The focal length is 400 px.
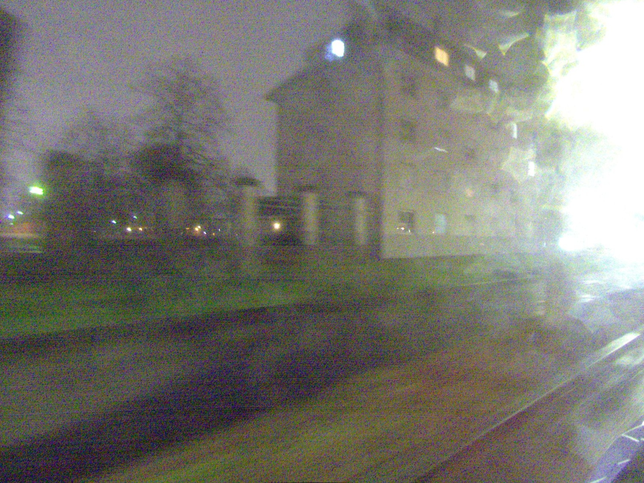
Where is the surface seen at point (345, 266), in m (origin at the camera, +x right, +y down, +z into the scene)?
(0.96, 0.98, 16.42)

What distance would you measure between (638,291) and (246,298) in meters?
10.5

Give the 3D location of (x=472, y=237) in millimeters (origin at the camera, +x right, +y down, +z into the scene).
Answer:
(10905, -273, 29149)

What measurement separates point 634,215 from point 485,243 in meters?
37.0

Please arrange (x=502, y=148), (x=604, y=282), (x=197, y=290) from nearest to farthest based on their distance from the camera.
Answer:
(x=197, y=290) < (x=604, y=282) < (x=502, y=148)

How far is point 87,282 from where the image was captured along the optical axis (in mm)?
10182

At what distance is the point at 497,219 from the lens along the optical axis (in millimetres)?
32005

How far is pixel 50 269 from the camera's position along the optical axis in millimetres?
12109

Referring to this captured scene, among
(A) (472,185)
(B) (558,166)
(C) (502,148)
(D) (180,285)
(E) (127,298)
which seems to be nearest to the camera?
(B) (558,166)

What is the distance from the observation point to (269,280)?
11189mm

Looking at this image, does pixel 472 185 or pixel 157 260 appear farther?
pixel 472 185

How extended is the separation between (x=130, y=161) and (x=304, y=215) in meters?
20.1

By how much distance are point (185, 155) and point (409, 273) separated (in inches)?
1045

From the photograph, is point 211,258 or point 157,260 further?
point 211,258

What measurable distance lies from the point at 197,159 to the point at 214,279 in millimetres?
24567

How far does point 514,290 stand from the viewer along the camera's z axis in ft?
36.0

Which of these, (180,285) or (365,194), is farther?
(365,194)

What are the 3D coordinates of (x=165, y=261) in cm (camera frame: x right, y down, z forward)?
(-571, 70, 1443)

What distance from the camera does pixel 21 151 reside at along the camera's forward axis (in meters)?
26.3

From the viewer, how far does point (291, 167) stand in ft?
95.6

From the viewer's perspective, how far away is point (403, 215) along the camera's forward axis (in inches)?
1054

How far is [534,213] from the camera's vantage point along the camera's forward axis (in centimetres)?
3643

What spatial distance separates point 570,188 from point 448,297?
3.85m
